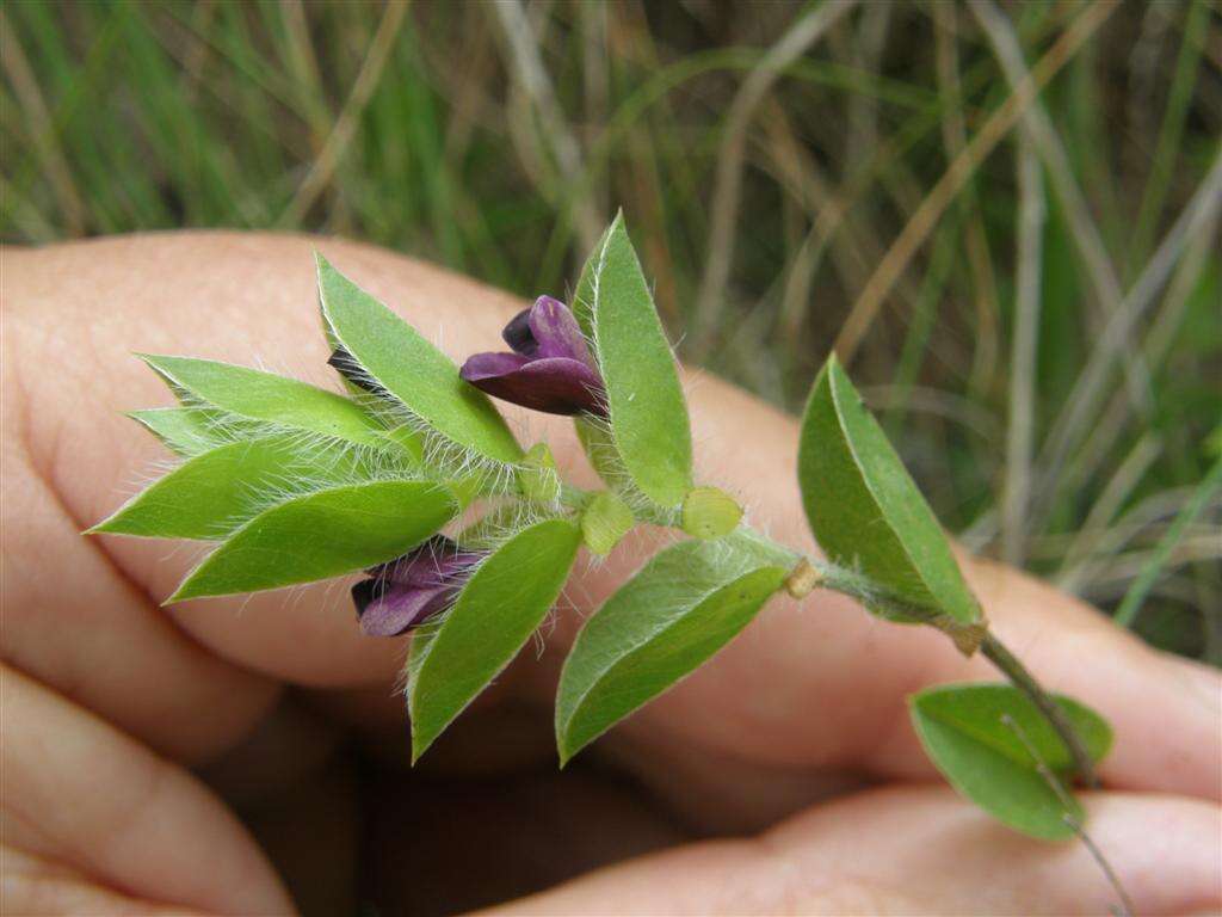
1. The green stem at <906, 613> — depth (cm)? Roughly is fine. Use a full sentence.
Looking through the camera, the green stem at <906, 613> is about 11 cm away.
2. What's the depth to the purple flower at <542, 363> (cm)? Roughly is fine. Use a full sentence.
The purple flower at <542, 363> appears at a camera distance of 10 cm.
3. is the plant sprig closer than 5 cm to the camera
No.
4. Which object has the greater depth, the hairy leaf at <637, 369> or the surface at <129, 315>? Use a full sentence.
From the camera's viewpoint, the farther of the hairy leaf at <637, 369> and the surface at <129, 315> is the surface at <129, 315>.
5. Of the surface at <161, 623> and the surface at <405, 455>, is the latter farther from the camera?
No.
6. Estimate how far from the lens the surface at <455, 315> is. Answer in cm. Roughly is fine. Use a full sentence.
The distance between the lens and the surface at <455, 315> is 13 cm.
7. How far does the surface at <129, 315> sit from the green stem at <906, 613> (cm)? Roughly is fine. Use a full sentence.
The actual distance between the green stem at <906, 613> and the surface at <129, 315> is close to 5 cm.
